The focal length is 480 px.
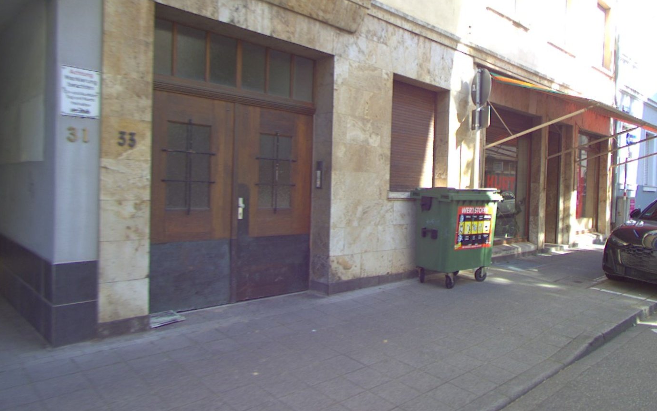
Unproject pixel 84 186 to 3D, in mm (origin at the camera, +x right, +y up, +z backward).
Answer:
(-2030, 158, -4148)

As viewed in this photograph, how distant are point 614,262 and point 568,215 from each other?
4.21 m

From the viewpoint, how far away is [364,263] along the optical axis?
248 inches

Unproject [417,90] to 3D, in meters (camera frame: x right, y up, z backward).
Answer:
(1.39, 1.73, -7.33)

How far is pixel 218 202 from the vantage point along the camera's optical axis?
17.5 ft

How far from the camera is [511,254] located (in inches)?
350

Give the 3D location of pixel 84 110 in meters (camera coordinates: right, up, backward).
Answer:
(-2.02, 0.76, -4.12)

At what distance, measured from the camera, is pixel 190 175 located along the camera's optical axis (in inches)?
200

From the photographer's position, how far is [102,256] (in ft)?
13.9

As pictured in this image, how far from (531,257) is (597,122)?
4.97 m

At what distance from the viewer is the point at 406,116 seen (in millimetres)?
7222

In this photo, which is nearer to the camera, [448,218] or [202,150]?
[202,150]

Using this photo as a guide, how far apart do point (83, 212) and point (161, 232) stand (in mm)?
892

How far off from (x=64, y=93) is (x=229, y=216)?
2.00 m

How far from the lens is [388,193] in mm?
6553

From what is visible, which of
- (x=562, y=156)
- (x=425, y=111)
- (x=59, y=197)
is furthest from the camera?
(x=562, y=156)

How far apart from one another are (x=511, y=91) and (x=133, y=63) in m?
6.80

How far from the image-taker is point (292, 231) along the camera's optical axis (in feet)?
19.7

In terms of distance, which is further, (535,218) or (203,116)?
(535,218)

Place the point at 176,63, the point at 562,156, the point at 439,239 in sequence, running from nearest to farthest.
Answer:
the point at 176,63
the point at 439,239
the point at 562,156

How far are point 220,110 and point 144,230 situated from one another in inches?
61.3

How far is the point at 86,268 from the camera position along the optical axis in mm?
4175
